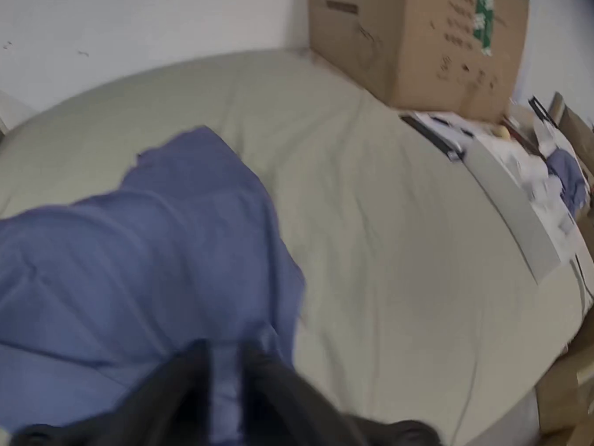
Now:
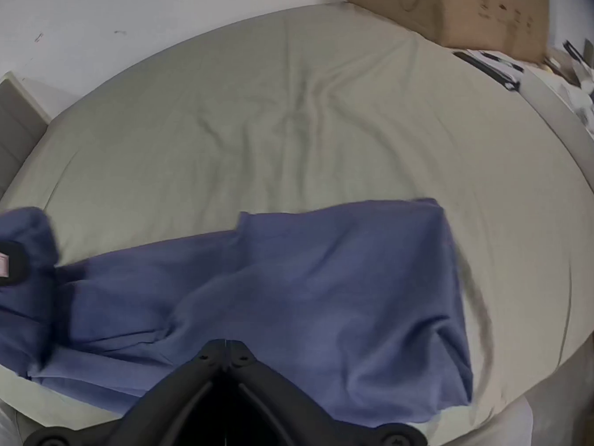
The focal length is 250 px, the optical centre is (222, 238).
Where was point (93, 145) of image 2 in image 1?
[35, 179]
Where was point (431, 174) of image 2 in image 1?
[327, 264]
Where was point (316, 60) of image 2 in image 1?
[252, 120]
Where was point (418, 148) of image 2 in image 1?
[322, 234]
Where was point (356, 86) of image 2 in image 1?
[281, 157]
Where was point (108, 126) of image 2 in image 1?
[52, 159]
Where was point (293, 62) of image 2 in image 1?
[230, 120]
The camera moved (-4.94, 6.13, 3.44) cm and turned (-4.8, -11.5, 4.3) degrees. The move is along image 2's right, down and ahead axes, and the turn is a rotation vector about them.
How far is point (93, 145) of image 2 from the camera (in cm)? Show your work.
Same point in image 1: (35, 179)
Lens distortion: too large to triangulate
Depth by eye ≈ 49.9 cm
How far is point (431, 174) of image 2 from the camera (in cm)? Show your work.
Same point in image 1: (327, 264)
Lens distortion: too large to triangulate
Depth by eye ≈ 18.9 cm
